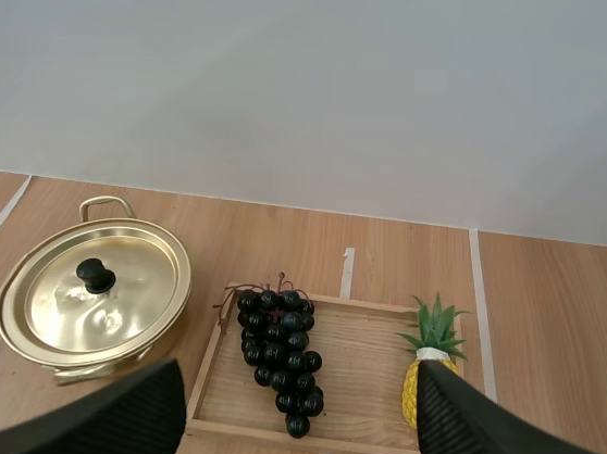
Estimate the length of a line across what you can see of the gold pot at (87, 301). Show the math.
True size ≈ 16.9 cm
Edge pixels: (44, 365), (151, 223)
Size in the image = √((151 - 44)² + (365 - 223)²) = 178 px
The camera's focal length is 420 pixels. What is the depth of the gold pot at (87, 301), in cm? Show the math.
Distance = focal length × true size / size in the image = 420 × 16.9 / 178 = 39.9 cm
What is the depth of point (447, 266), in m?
0.534
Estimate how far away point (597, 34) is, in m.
0.360
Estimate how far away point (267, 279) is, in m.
0.505
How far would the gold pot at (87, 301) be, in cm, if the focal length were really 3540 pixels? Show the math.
Distance = focal length × true size / size in the image = 3540 × 16.9 / 178 = 336.1 cm
